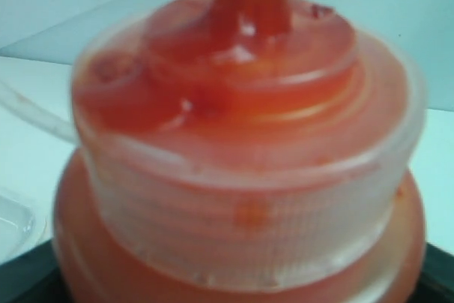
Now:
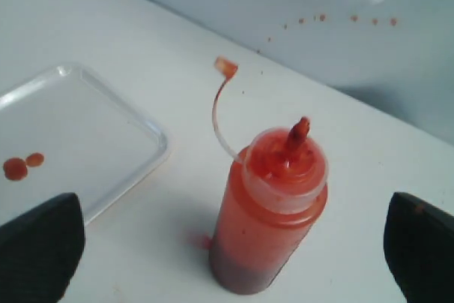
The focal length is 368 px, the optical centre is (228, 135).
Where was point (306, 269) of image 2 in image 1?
out of view
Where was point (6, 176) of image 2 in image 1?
out of view
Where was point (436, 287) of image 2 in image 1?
on the gripper
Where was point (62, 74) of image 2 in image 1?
out of view
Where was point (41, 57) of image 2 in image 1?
out of view
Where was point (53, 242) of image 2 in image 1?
on the gripper
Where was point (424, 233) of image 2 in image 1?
on the gripper
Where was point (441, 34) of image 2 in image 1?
out of view
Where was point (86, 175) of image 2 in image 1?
out of view
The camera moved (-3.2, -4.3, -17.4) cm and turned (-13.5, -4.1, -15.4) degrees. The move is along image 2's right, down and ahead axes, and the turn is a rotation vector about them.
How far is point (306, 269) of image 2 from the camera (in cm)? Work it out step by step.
Match in image 1: out of view, so can't triangulate
Depth by eye ≈ 37.5 cm
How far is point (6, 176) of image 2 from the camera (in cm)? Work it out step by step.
Match in image 1: out of view, so can't triangulate
Depth by eye ≈ 38.3 cm
